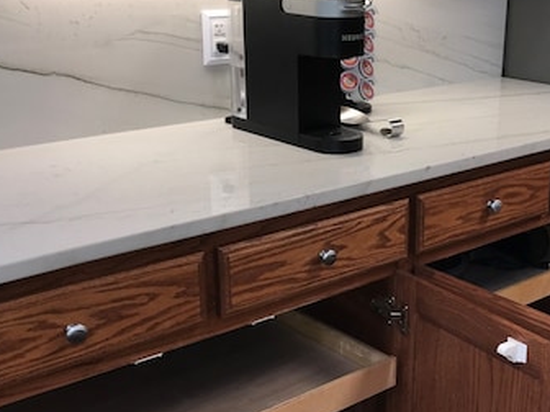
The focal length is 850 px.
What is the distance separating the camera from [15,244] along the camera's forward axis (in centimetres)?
120

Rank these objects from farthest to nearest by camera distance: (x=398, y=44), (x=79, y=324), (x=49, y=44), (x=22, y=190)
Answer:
(x=398, y=44) → (x=49, y=44) → (x=22, y=190) → (x=79, y=324)

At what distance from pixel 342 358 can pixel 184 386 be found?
31 centimetres

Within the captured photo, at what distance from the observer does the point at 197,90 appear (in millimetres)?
1930

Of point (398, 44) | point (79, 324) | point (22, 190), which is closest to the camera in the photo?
point (79, 324)

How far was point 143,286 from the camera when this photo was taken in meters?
1.27

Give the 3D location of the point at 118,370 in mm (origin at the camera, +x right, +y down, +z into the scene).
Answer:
(-300, 318, 1681)

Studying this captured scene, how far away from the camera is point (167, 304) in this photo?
1.30m

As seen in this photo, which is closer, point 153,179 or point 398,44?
point 153,179

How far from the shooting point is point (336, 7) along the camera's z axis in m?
1.54

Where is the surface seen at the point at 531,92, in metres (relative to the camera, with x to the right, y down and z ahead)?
(0.70, -0.31, 2.28)

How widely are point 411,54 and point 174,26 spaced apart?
72cm

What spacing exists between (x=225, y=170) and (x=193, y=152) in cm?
15

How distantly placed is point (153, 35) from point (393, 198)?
0.66 meters

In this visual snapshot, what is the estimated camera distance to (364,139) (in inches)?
69.3

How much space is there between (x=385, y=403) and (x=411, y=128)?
602 mm

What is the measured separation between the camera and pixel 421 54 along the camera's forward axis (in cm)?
231

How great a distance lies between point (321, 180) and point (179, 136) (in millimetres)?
455

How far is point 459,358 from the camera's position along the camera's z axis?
1.47 m

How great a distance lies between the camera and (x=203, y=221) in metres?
1.29

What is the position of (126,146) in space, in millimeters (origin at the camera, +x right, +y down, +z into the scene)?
(-289, -117, 1731)

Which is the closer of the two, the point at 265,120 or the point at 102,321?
the point at 102,321

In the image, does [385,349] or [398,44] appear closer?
[385,349]
